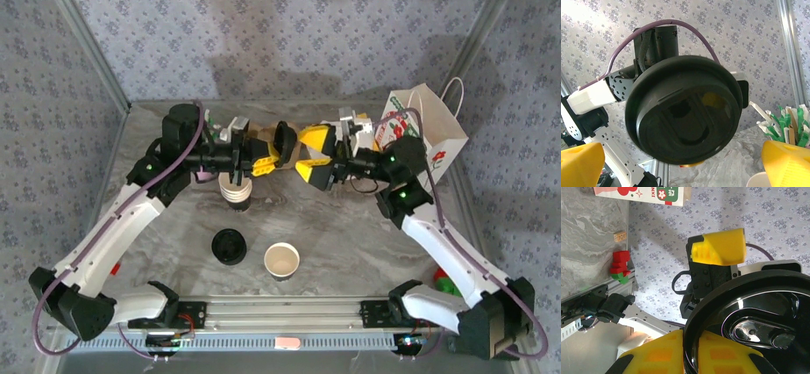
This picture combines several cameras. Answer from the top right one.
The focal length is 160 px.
On the wrist cam picture, the loose black lid @ [683, 109] is away from where the fingers aim, vertically, by 2.0 centimeters up.
The gripper's remaining advance to be level with the loose black lid @ [683, 109] is 1.2 centimeters.
